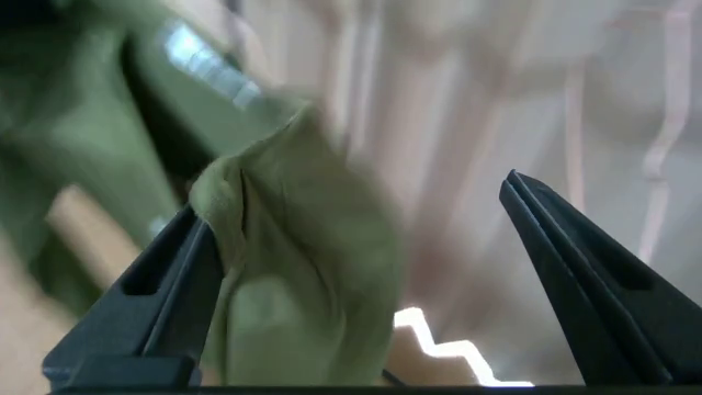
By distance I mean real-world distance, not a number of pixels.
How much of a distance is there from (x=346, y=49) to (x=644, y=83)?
18.41 inches

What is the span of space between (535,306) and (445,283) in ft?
0.711

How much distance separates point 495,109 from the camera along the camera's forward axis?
60.6cm

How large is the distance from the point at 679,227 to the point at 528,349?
19.94 inches

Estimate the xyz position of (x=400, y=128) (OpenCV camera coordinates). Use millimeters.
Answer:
(103, -140, 723)

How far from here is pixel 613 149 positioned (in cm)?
55.8

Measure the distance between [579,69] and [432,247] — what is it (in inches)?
19.82

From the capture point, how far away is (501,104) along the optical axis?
597mm

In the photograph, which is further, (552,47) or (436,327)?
(436,327)

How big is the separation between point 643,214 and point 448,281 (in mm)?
459

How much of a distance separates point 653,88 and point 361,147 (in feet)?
1.663

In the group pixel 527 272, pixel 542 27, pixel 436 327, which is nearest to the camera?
pixel 542 27

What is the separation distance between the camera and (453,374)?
3.206 feet

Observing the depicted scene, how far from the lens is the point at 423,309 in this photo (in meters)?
1.072

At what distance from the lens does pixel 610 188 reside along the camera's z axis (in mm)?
595

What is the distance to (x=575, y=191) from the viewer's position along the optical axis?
627 millimetres

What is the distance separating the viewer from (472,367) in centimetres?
99.8

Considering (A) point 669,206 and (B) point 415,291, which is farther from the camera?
(B) point 415,291

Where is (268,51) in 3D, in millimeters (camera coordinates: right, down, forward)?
(-173, -312, 753)

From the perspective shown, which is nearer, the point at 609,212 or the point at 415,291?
the point at 609,212

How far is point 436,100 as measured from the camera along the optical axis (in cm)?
64.8

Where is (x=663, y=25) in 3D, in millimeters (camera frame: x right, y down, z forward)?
(391, -216, 443)

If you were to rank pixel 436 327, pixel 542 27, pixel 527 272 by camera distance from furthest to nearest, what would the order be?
pixel 436 327
pixel 527 272
pixel 542 27
